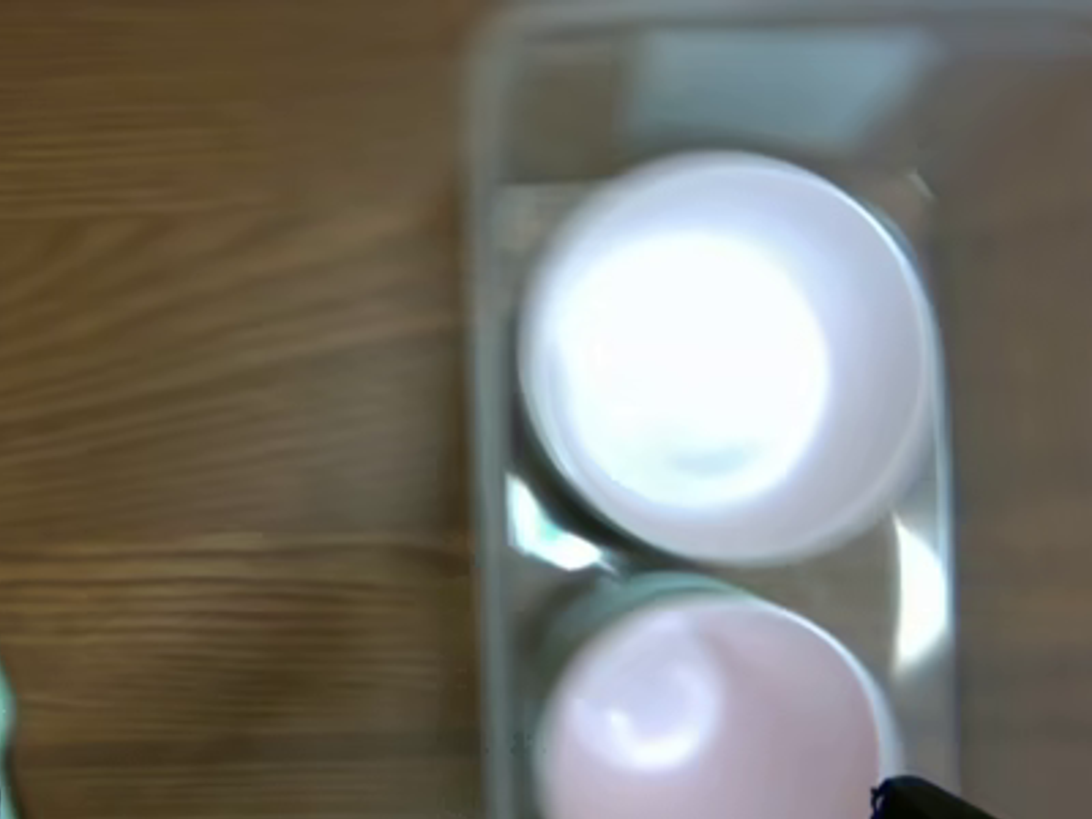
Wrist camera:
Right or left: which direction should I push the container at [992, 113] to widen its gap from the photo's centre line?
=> right
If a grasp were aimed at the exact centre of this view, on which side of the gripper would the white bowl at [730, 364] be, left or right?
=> right
